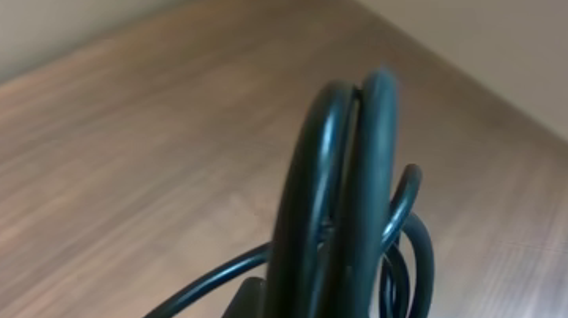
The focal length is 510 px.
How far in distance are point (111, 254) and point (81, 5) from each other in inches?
12.81

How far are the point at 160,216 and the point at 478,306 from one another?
0.362m

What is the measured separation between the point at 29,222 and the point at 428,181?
472 millimetres

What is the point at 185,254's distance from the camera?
519 millimetres

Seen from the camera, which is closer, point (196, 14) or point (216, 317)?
point (216, 317)

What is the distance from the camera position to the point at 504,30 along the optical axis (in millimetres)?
788

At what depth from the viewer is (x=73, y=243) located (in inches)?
19.48

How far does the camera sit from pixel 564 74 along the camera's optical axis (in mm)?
769

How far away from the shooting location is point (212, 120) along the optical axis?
63.7 cm

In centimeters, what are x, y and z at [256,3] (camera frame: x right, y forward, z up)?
(-4.5, 81.7, 25.3)

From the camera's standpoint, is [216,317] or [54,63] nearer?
[216,317]

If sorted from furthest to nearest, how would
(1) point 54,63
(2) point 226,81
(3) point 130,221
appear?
(2) point 226,81 → (1) point 54,63 → (3) point 130,221

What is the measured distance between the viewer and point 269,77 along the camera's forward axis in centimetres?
71.6

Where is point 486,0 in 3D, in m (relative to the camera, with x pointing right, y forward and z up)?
(0.316, 0.781, 0.247)

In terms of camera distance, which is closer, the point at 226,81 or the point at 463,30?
the point at 226,81

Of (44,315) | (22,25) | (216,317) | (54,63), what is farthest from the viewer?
(54,63)

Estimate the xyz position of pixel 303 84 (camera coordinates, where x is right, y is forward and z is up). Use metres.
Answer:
(0.028, 0.727, 0.108)

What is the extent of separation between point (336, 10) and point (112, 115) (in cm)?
45.0

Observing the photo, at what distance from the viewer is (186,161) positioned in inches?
23.20

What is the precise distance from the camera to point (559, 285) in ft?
2.057

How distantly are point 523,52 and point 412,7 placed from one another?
194 millimetres

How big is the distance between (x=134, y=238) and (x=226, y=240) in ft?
0.304

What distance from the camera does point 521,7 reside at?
0.755 metres
